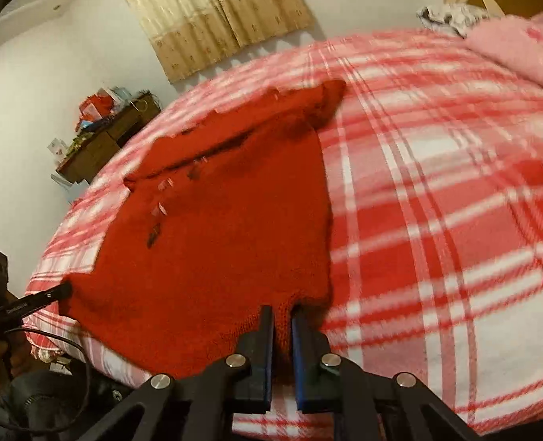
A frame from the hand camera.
Measured from the camera, the spot at pixel (x=289, y=182) is 8 inches away.
The scene depth at the spot at pixel (x=450, y=366) is 3 inches.
In this image, the depth of the spot at pixel (x=149, y=178) is roughly 14 inches.
Seen from the camera, of the spot at pixel (x=473, y=267) and the spot at pixel (x=232, y=116) the further one is the spot at pixel (x=232, y=116).
The spot at pixel (x=263, y=218) is at a depth of 7 inches.
Along the camera's viewing axis, the spot at pixel (x=333, y=252) is 5 inches out.
